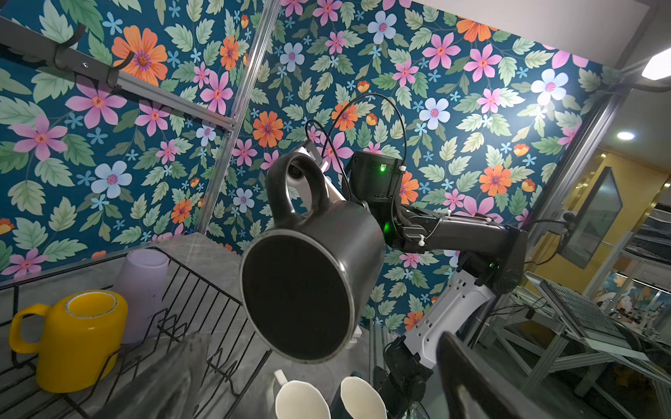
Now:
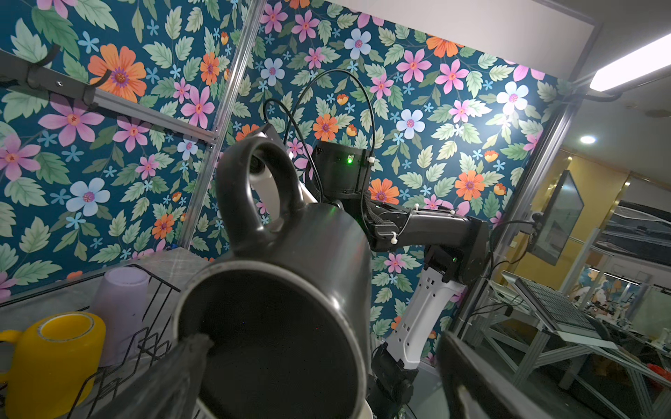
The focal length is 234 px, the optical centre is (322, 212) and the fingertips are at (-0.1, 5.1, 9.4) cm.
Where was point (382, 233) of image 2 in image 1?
[410, 235]
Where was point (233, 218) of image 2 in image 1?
[277, 205]
